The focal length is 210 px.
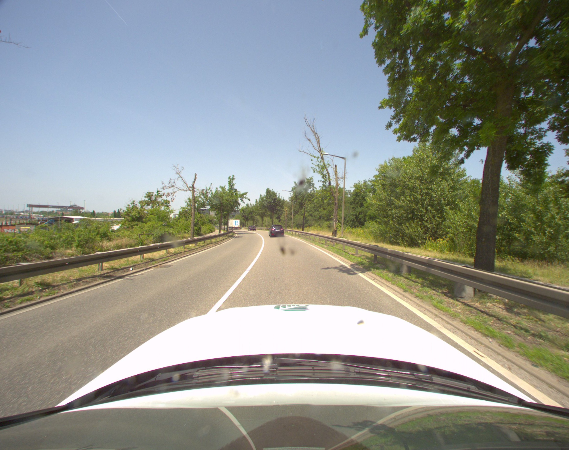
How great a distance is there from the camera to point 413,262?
5.16 m

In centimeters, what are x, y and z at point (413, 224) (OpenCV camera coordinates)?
(908, 7, 1551)

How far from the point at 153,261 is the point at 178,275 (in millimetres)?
2850

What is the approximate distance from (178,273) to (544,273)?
11.3m

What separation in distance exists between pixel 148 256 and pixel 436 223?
52.5 feet

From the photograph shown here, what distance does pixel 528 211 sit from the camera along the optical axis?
792cm

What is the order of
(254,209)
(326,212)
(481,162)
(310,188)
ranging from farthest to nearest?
(254,209)
(326,212)
(310,188)
(481,162)

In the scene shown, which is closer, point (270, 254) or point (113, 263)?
point (113, 263)

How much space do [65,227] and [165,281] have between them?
9205 millimetres

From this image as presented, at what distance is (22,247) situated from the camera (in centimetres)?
801

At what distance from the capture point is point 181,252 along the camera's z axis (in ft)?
37.4

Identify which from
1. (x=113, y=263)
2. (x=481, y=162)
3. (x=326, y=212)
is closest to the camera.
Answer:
(x=481, y=162)

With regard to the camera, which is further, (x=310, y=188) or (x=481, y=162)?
(x=310, y=188)

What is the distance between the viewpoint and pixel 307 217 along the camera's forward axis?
58.1 m

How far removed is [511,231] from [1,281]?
16351mm

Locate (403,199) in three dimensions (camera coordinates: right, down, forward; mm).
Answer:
(8471, -1773, 15684)

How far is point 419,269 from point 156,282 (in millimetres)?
6867

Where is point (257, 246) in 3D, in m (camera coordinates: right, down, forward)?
(-2.35, 1.70, 16.00)

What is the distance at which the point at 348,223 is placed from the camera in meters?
40.7

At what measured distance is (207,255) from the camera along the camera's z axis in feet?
38.1

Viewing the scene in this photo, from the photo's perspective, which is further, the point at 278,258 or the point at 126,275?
the point at 278,258

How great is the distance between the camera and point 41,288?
15.8 feet

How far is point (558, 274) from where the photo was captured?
610 cm
